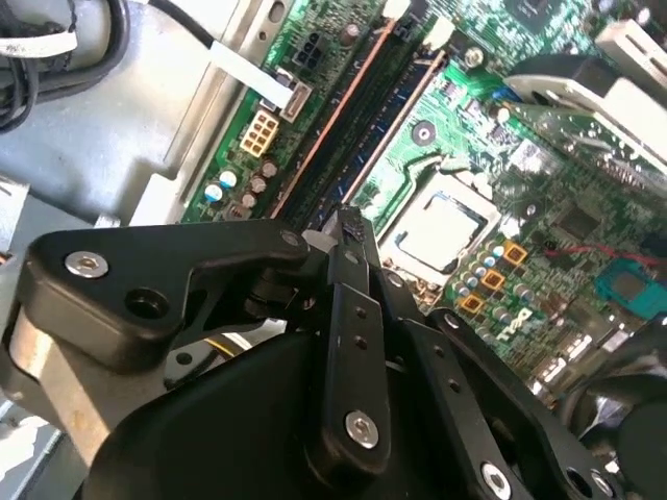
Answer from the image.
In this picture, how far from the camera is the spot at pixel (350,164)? 7.2 inches or so.
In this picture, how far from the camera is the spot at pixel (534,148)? 8.1 inches or so.
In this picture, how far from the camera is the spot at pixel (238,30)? 7.4 inches or so.
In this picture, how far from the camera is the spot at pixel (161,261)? 3.1 inches or so.
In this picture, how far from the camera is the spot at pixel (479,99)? 7.7 inches or so.
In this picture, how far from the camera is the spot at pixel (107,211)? 8.6 inches or so.
